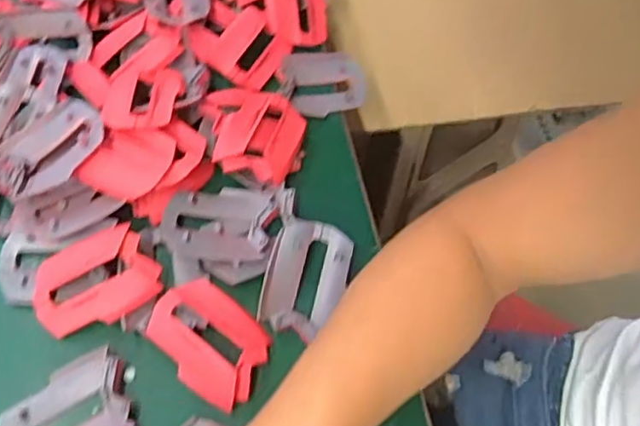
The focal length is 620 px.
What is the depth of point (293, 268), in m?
0.434
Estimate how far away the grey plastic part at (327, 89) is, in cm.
55.2
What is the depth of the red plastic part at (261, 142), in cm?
49.6
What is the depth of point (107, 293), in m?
0.417
